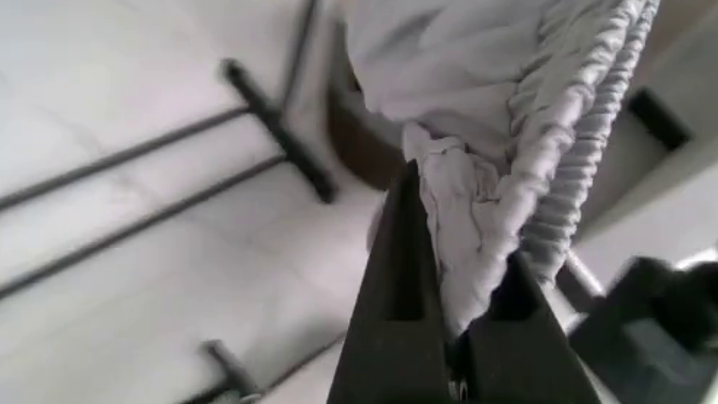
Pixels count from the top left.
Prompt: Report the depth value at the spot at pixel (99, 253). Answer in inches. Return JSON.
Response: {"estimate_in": 33.0}

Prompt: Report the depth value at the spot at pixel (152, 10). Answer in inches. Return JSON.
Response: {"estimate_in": 43.5}

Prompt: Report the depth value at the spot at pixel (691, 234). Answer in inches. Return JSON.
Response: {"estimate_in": 35.0}

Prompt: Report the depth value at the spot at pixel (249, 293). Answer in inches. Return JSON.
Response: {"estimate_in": 34.8}

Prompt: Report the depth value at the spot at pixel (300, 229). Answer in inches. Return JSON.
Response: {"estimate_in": 38.2}

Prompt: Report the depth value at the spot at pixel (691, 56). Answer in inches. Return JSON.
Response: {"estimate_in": 50.3}

